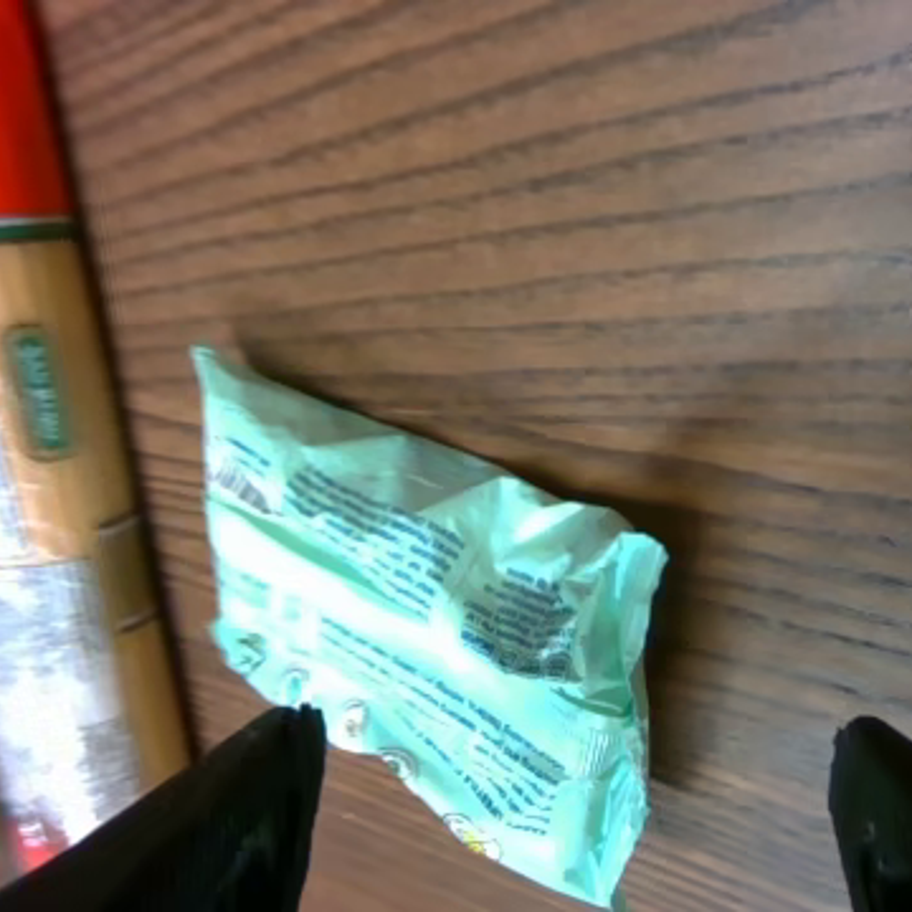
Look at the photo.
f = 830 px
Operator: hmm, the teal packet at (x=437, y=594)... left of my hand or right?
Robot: In this image, the teal packet at (x=437, y=594) sits on the gripper's left.
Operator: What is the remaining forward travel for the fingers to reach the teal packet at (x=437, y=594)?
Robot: The axial distance from the jaws to the teal packet at (x=437, y=594) is 2 inches.
